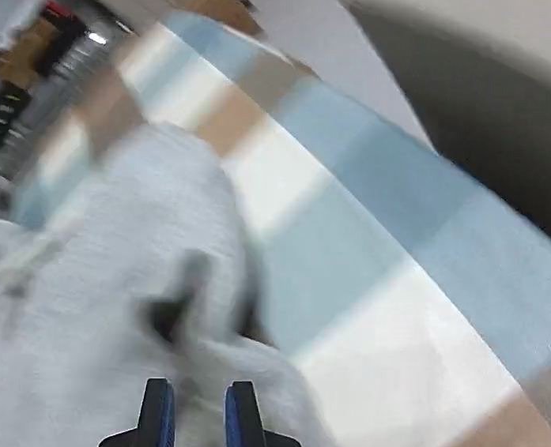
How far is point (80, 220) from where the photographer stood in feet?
0.837

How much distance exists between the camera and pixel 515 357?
0.128 meters

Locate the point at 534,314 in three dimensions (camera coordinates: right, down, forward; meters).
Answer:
(0.079, 0.025, 0.130)

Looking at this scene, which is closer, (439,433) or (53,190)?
(439,433)

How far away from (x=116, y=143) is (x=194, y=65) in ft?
0.272

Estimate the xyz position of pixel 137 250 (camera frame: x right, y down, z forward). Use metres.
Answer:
(-0.063, 0.012, 0.220)

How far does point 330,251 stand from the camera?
0.603 ft

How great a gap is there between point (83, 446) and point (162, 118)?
0.221 m

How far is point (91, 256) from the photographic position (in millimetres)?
234

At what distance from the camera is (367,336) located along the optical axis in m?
0.158

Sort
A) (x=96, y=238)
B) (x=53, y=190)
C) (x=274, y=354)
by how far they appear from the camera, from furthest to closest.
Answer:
(x=53, y=190)
(x=96, y=238)
(x=274, y=354)

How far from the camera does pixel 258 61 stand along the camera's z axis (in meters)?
0.290

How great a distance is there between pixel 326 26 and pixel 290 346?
0.957 meters

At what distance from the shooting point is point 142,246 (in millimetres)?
221

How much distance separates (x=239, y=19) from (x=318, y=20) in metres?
0.202

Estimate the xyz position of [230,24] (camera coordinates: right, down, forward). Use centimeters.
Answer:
(-9.4, -48.2, 110.5)

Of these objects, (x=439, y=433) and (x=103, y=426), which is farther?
(x=103, y=426)

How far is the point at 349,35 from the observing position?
3.078 ft

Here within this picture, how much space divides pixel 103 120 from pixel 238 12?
0.828 meters

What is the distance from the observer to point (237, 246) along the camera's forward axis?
0.203m

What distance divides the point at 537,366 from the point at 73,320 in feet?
0.633

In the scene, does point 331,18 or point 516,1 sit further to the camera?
point 331,18

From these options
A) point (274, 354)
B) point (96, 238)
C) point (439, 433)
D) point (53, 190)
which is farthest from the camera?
point (53, 190)
